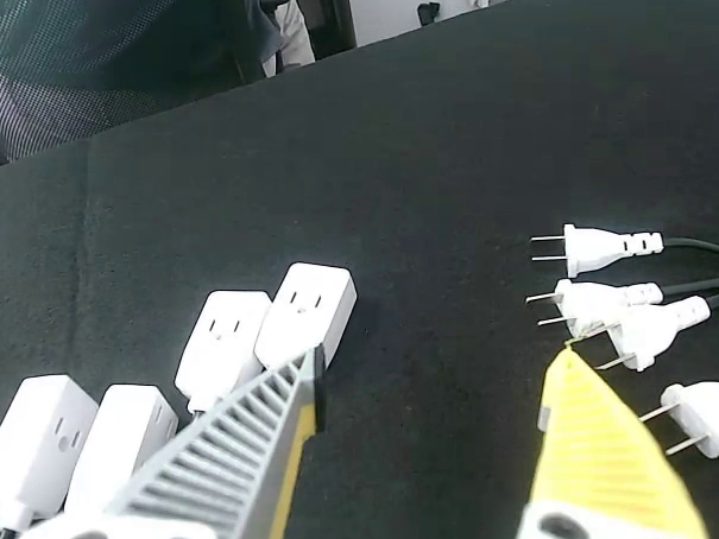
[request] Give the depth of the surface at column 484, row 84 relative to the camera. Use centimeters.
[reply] 38.3 cm
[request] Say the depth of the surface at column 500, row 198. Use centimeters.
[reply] 30.3 cm
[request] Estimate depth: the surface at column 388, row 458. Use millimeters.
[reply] 211 mm
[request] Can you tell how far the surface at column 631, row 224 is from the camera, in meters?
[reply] 0.272 m
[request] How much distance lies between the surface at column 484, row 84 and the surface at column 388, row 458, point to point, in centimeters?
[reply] 27.9 cm
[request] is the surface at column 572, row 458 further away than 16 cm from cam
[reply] no
